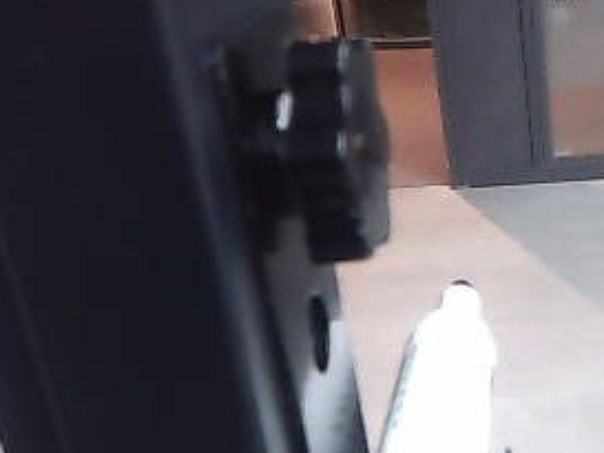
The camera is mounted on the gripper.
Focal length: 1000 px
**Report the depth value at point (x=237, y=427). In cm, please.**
About 10.2 centimetres.

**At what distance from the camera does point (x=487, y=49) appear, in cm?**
About 293.4 centimetres.

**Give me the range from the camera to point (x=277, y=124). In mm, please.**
About 102 millimetres.

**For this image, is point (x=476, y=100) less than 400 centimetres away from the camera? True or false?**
True.

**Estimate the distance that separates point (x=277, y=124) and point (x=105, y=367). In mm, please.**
About 30 millimetres.

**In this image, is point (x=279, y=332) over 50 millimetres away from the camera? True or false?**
True.

